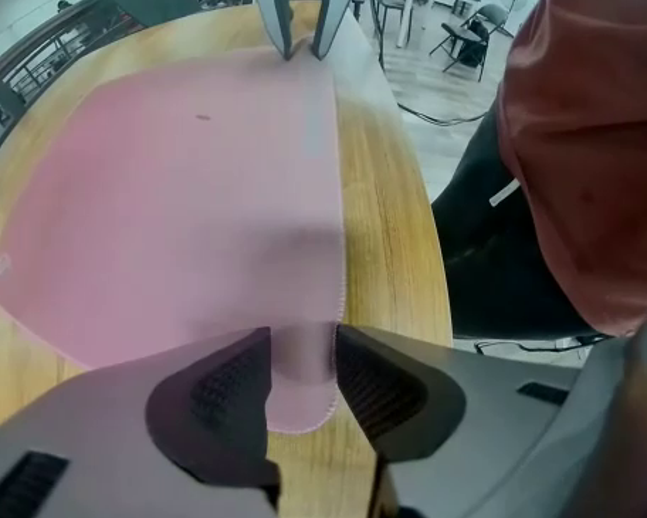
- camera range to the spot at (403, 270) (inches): 5.1
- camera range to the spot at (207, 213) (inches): 5.0
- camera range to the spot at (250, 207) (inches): 5.2
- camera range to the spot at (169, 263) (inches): 4.5
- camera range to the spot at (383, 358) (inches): 2.9
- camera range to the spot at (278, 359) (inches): 4.3
